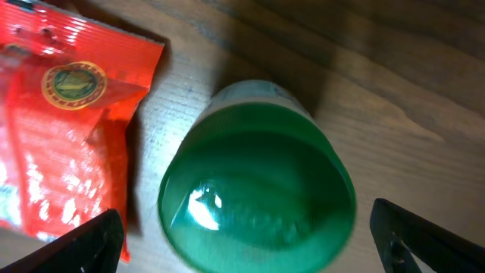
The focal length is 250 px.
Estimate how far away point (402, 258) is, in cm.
8.1
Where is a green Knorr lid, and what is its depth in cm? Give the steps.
Pixel: (256, 197)
Edge pixels: (164, 177), (348, 177)
Apparent size = 348 - 164 = 184 px
Actual size ≈ 5.9 cm
Depth = focal length * actual size / apparent size = 250 * 5.9 / 184 = 8.0 cm
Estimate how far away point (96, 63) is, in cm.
13.0
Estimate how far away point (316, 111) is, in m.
0.15
